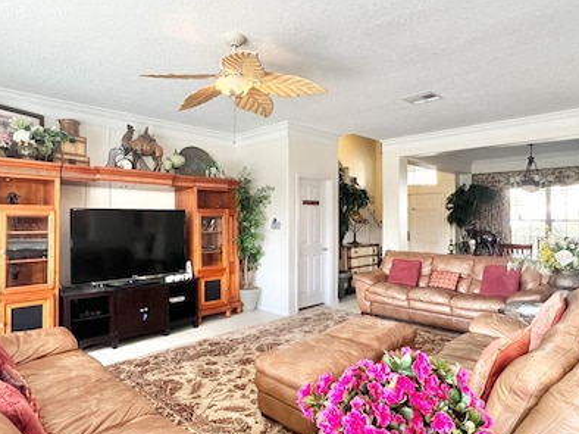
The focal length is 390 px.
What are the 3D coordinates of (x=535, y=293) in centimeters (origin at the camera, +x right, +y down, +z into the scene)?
(263, 82, 423)

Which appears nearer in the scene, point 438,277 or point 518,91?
point 518,91

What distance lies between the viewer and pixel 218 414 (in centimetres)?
257

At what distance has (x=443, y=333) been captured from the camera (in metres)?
4.47

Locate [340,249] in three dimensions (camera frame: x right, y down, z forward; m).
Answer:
(0.89, 0.58, 6.90)

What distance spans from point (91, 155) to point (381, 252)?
546cm

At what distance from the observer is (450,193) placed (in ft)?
27.8

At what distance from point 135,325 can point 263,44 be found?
3088 mm

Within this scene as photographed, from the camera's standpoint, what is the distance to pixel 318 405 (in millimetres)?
1005

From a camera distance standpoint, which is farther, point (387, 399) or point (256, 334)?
point (256, 334)

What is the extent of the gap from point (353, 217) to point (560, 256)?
4.47m

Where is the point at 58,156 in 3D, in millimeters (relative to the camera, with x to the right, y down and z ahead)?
(-2421, -626, 3955)

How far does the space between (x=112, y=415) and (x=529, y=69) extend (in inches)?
158

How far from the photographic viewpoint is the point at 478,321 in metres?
3.25

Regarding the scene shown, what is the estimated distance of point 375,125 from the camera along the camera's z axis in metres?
5.43

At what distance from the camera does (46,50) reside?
9.71ft

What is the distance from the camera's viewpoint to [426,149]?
6091mm

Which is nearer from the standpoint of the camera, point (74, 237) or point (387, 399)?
point (387, 399)

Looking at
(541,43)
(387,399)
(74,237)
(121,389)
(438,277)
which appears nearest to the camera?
(387,399)

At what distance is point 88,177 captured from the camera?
402cm

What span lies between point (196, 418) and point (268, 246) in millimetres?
3294

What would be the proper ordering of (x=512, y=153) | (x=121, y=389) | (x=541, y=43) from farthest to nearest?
(x=512, y=153), (x=541, y=43), (x=121, y=389)

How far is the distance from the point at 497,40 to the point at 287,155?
9.60 feet
